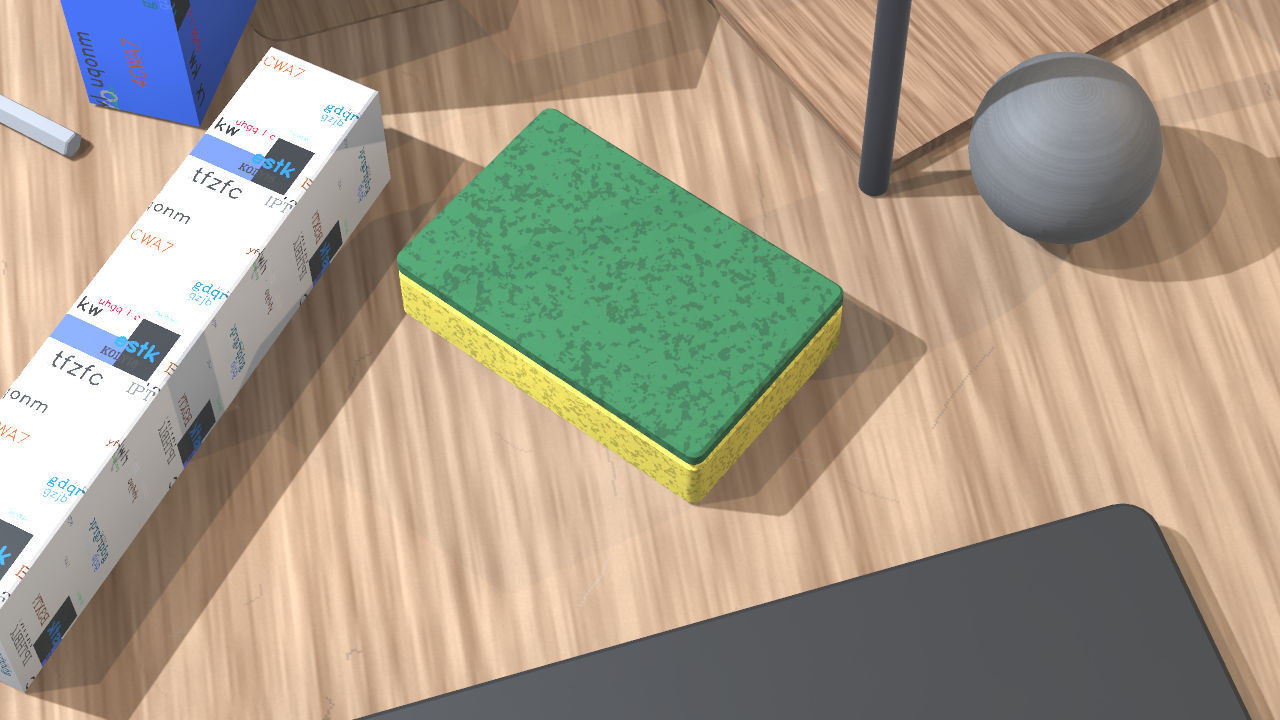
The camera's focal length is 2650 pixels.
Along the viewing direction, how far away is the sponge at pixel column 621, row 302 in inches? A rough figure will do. Measured from the camera, the sponge at pixel column 621, row 302 is 30 inches away.
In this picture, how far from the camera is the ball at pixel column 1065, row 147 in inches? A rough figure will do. The camera is separated from the ball at pixel column 1065, row 147 by 30 inches.
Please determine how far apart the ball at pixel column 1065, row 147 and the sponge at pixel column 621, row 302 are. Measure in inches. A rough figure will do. The real-world distance between the ball at pixel column 1065, row 147 and the sponge at pixel column 621, row 302 is approximately 5 inches.
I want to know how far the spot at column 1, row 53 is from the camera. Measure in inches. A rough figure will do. Relative to the camera, the spot at column 1, row 53 sits at a depth of 33 inches.
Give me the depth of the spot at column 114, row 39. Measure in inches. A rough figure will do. Seen from the camera, the spot at column 114, row 39 lies at a depth of 31 inches.
